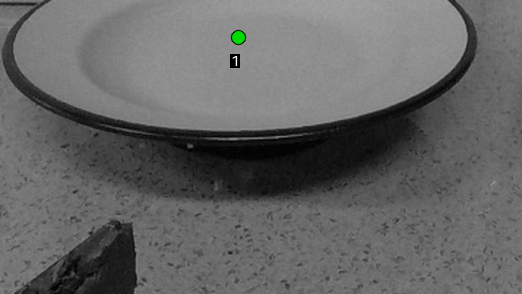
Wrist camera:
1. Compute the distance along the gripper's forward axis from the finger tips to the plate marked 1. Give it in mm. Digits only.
231
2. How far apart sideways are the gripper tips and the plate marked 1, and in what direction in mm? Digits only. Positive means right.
-49
